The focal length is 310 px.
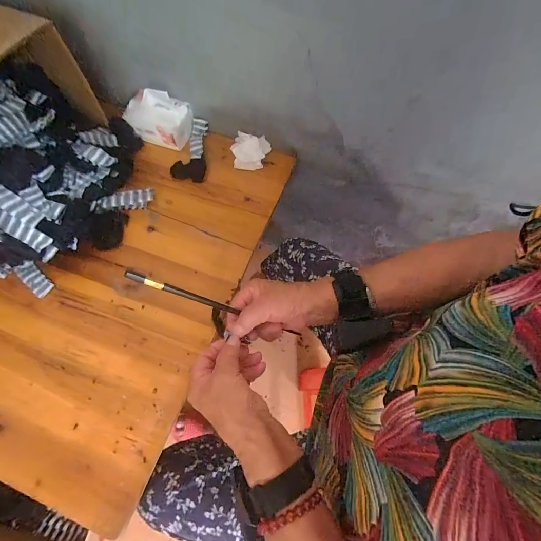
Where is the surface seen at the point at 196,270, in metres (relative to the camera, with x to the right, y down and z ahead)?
(-0.140, 0.000, 0.586)

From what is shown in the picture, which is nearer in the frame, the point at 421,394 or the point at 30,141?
the point at 421,394

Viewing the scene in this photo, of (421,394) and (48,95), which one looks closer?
(421,394)

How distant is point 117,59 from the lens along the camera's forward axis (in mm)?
664

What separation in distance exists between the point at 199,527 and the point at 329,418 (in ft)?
0.790

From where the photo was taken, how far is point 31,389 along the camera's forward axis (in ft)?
1.619

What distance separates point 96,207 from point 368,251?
0.712 metres

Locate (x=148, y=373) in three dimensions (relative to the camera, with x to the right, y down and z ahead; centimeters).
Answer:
(-20.2, 17.1, 51.0)

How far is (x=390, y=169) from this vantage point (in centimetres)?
64.2

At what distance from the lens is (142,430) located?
477 millimetres

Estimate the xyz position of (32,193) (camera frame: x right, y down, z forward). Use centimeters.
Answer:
(-41.3, -13.3, 53.3)

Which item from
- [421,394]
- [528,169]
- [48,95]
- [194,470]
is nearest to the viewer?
[421,394]

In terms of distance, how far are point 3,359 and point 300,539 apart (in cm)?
54.3

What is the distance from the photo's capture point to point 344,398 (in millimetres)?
357

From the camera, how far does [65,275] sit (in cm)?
57.7

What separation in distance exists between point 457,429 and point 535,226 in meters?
0.196

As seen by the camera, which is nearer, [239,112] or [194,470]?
[194,470]

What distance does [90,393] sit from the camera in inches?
19.48

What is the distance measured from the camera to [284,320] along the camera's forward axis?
36.6 cm

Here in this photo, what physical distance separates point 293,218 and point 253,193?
26.2 centimetres

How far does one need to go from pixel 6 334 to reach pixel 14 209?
0.703 ft

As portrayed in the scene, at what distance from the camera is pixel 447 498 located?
0.183 m

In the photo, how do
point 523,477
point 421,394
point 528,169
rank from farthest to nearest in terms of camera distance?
point 528,169
point 421,394
point 523,477
